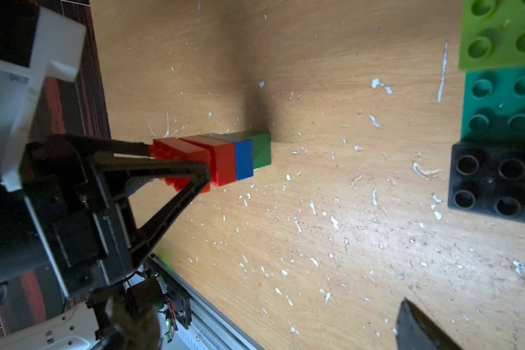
Of the black brick located at 491,178 and the lime brick located at 510,20, which is closer to the fingertips on the gripper?
The black brick.
which way must the teal brick located at 504,102 travel sideways to end up centred in the photo?
Left.
Is the black brick located at 491,178 located up or down from the teal brick located at 504,102, as seen in the picture?
Down.
